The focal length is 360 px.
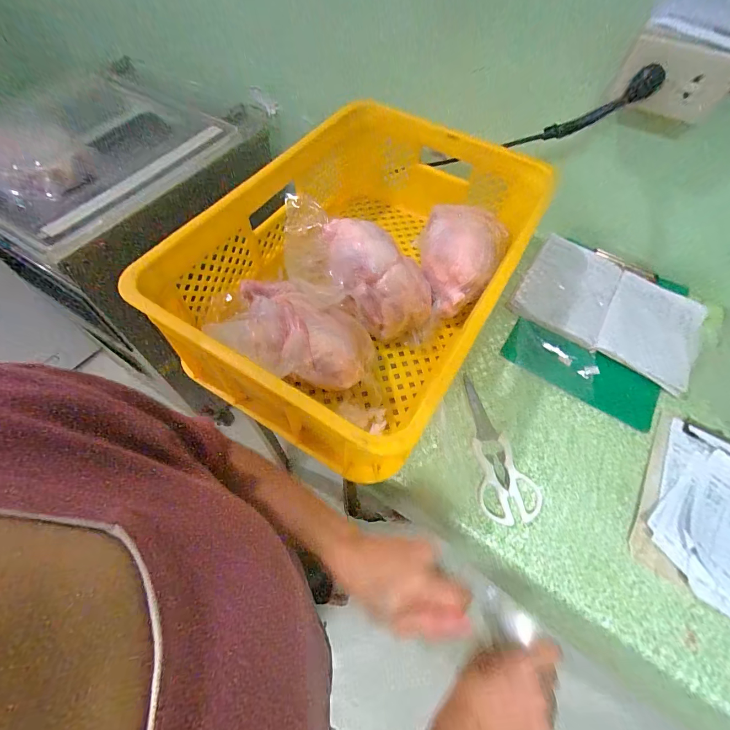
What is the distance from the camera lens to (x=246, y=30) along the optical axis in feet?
1.819

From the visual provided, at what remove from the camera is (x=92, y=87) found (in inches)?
24.62

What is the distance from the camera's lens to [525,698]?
30.9 cm

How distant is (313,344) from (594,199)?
0.573 meters

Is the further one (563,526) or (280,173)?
(280,173)

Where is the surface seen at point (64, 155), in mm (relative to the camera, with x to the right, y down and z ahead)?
(-585, -408, 699)

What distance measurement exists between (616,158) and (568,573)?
60.3cm

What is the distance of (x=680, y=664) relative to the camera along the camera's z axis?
1.219 feet

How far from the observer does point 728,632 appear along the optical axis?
388mm

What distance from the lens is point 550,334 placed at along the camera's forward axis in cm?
56.2

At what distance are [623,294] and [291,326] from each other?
554 millimetres

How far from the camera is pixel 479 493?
1.454 ft

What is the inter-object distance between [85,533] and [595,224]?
809mm

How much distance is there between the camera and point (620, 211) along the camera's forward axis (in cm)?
62.7

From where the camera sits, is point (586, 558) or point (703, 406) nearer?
point (586, 558)

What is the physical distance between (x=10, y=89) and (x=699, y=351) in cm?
122.2

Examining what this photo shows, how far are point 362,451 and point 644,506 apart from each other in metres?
0.354

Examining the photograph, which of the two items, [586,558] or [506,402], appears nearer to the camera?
[586,558]

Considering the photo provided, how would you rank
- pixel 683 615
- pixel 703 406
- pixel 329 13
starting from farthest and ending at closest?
pixel 703 406
pixel 329 13
pixel 683 615

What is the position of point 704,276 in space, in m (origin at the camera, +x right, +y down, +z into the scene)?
(0.578, -0.151, 0.612)

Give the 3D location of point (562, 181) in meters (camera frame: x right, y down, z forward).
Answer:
(0.335, -0.311, 0.610)

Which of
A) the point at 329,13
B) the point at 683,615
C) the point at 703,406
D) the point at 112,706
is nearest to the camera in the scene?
the point at 112,706

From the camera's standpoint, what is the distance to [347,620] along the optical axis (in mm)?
987
